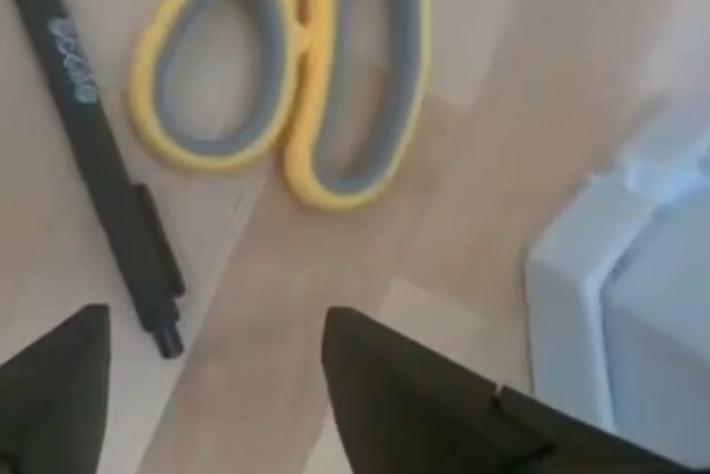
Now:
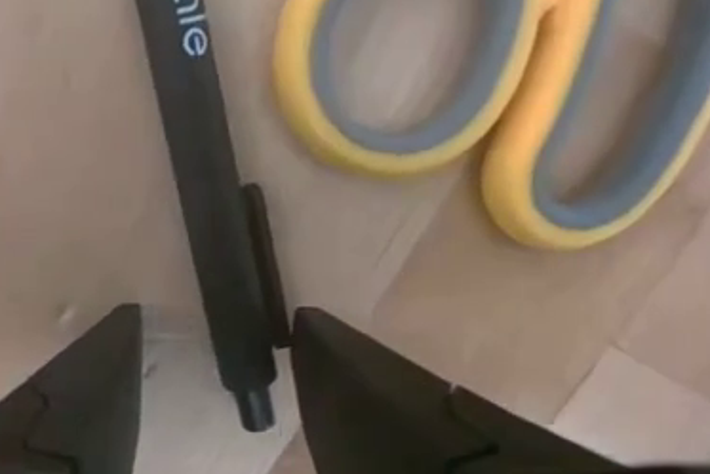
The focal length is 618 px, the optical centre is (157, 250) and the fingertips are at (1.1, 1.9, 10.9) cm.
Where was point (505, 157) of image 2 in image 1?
[294, 151]
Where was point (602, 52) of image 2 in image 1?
[345, 76]
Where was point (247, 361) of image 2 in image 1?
[159, 311]
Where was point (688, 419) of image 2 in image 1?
[455, 323]
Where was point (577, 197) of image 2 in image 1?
[347, 172]
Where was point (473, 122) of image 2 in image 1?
[266, 131]
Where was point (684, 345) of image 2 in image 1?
[442, 269]
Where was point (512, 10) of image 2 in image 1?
[279, 56]
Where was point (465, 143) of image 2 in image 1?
[262, 145]
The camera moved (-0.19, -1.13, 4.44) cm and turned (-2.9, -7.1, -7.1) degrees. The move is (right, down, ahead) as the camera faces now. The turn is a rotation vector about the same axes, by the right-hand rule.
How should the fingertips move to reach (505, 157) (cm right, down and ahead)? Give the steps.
In image 1: (294, 151)
Lens distortion: small
Without the rotation = (294, 151) rotated by (2.9, 7.1, 7.1) degrees = (392, 138)
Parallax in x = 392 - 505 = -113 px
Pixels from centre = 392 - 157 = 235 px
Depth = (focal length * move right - pixels from centre * move ahead) / parallax = (618 * (-0.19) - 235 * 4.44) / (-113) = (-117.42 - 1043.4) / (-113) = -1160.82 / (-113) = 10.3 cm
Right of the camera = (x - centre x) * depth / focal length = (505 - 157) * 10.3 / 618 = 5.8 cm
Down from the camera = (y - centre y) * depth / focal length = (157 - 250) * 10.3 / 618 = -1.6 cm
Offset = (right, down, depth) - fingertips = (5.8, -1.6, 10.3) - (1.1, 1.9, 10.9) = (4.7, -3.5, -0.6) cm
If I closed now, would that point be between the fingertips? no
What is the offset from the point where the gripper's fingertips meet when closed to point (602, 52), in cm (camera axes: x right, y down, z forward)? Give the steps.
In image 1: (345, 76)
Lens distortion: small
Without the rotation = (345, 76) rotated by (2.9, 7.1, 7.1) degrees = (460, 63)
Parallax in x = 460 - 602 = -142 px
Pixels from centre = 460 - 157 = 303 px
Depth = (focal length * move right - pixels from centre * move ahead) / parallax = (618 * (-0.19) - 303 * 4.44) / (-142) = (-117.42 - 1345.32) / (-142) = -1462.74 / (-142) = 10.3 cm
Right of the camera = (x - centre x) * depth / focal length = (602 - 157) * 10.3 / 618 = 7.4 cm
Down from the camera = (y - centre y) * depth / focal length = (52 - 250) * 10.3 / 618 = -3.3 cm
Offset = (right, down, depth) - fingertips = (7.4, -3.3, 10.3) - (1.1, 1.9, 10.9) = (6.3, -5.2, -0.6) cm
If I closed now, would that point be between the fingertips? no
